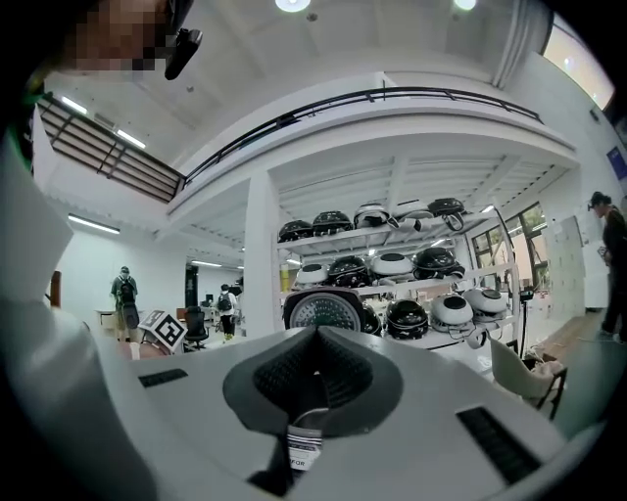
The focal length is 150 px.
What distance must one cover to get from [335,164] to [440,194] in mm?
2331

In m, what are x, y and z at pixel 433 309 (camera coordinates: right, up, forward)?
(0.977, -0.460, 1.015)

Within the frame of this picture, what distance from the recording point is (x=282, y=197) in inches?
89.98

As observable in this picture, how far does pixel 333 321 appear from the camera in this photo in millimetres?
465

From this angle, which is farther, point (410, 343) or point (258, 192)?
point (258, 192)

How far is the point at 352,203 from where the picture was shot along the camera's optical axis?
261.6 centimetres

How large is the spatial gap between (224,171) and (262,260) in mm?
1380

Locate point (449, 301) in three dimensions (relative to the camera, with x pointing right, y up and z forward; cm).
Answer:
(104.9, -37.3, 91.8)

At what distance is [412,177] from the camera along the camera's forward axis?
1.891 metres

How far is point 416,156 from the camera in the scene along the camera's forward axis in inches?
56.05

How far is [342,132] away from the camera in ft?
3.835

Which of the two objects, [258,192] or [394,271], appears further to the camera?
[258,192]

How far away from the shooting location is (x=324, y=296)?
471mm

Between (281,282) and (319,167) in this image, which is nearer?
(281,282)

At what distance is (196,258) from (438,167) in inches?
270.28

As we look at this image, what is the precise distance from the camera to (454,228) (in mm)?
828

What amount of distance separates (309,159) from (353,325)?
144.6 cm

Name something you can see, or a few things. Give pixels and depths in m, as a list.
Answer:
- lid (321, 311): 0.475 m
